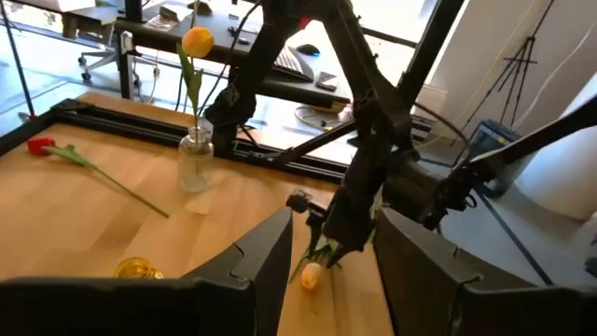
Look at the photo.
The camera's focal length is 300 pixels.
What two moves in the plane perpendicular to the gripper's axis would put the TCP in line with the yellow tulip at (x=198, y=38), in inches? Move the gripper 6.0 in left and 3.3 in up.
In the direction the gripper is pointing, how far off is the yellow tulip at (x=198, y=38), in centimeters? Around 34.8 cm forward.
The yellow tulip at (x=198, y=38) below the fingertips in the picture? No.
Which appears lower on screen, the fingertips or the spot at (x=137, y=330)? The spot at (x=137, y=330) is lower in the photo.
